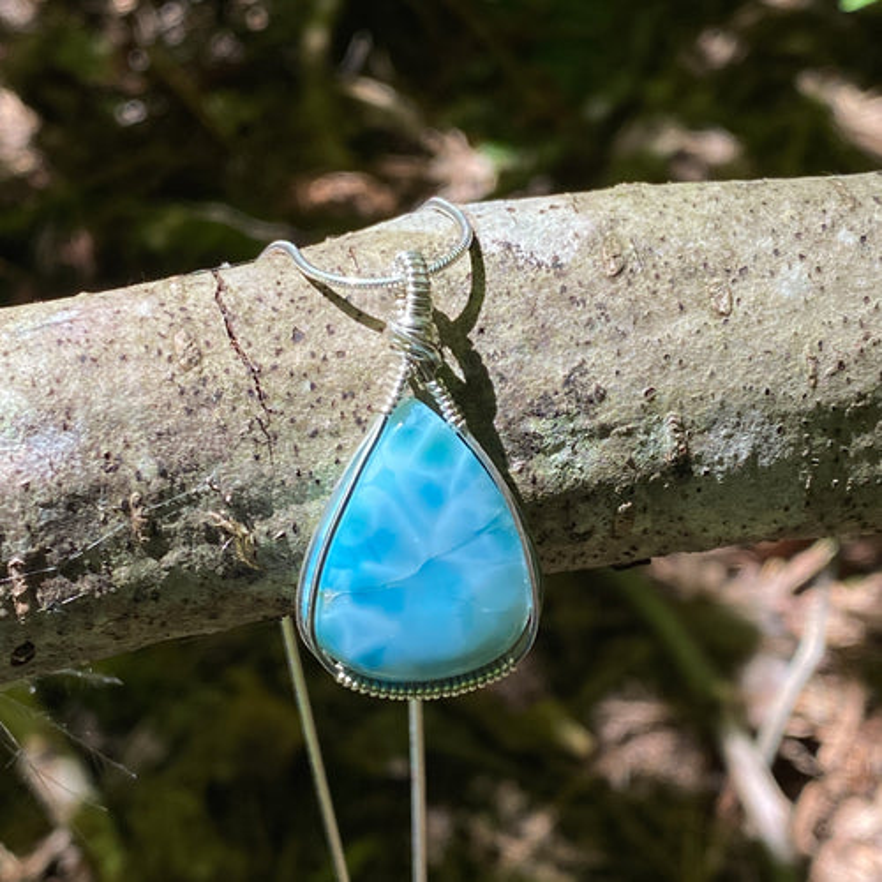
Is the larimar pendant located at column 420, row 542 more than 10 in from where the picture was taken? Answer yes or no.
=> No
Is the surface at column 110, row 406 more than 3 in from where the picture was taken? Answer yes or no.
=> Yes
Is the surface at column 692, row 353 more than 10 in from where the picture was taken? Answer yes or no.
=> No
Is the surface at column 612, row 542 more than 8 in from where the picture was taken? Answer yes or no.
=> No
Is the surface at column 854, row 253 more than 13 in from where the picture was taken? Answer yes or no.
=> No
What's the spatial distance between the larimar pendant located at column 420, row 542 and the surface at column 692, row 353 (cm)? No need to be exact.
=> 3
